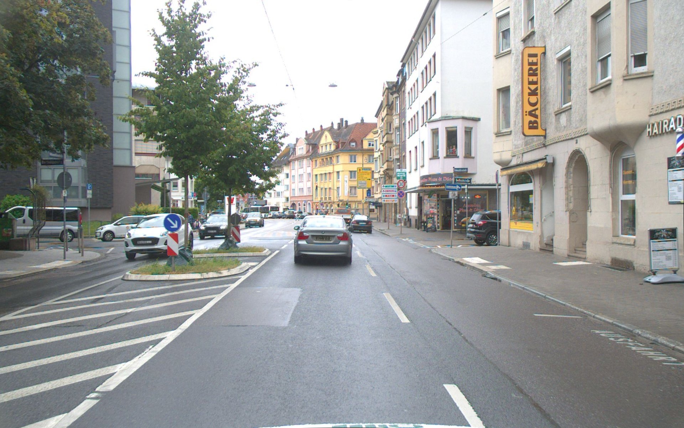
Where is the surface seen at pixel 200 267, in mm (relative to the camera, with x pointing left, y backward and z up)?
(3507, -13656, -1295)

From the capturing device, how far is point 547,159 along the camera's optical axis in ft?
64.7

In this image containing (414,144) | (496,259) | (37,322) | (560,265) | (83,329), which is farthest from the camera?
(414,144)

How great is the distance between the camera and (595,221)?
16.8 m

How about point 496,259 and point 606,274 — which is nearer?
point 606,274

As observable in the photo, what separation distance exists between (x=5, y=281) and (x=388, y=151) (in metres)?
59.4

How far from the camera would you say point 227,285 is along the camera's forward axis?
12035 millimetres

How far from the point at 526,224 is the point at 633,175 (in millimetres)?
7362

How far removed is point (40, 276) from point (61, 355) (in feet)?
35.9

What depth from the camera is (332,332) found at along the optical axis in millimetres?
7382

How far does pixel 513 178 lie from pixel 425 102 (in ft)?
75.7

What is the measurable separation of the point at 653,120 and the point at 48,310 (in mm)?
13394

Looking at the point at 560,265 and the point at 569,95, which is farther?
the point at 569,95

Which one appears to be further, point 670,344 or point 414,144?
point 414,144

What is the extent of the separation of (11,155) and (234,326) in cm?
1613

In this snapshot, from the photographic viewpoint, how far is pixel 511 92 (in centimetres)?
2434

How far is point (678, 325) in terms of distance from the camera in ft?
27.1

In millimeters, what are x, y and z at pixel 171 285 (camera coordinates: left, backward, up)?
(3972, -12938, -1595)

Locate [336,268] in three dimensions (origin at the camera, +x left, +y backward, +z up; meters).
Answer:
(0.31, -15.87, -1.52)

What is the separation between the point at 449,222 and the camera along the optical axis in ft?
150

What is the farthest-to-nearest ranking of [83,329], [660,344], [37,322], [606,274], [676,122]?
[606,274], [676,122], [37,322], [83,329], [660,344]

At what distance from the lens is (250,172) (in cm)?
2046

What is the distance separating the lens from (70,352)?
6.42m
